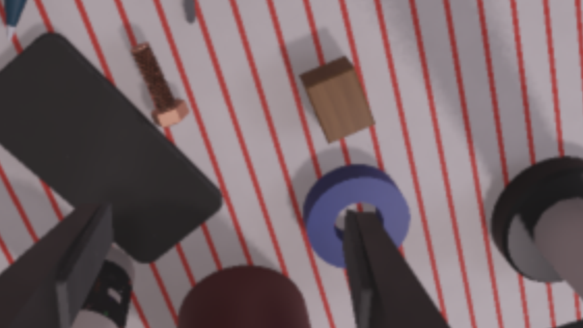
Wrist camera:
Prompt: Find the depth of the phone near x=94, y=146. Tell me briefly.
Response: The depth is 34.8 centimeters.

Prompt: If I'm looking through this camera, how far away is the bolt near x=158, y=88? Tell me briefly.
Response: Maybe 33.1 centimeters.

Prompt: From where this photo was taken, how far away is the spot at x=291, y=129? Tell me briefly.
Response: It's about 36.9 centimeters away.

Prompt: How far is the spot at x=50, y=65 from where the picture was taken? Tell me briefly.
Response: Around 32.4 centimeters.

